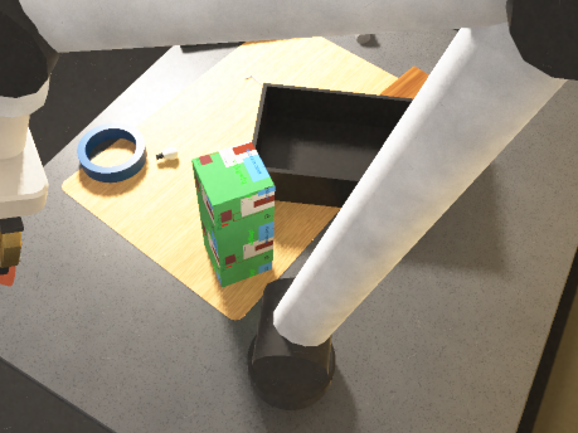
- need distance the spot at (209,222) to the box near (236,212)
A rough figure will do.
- about 0.05m
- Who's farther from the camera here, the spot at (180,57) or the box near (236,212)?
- the spot at (180,57)
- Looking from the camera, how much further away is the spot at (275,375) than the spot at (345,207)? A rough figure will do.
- about 0.20m
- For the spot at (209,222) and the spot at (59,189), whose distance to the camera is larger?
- the spot at (59,189)
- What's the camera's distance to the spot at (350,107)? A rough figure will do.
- about 0.96m
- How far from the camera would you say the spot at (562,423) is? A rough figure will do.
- about 0.64m
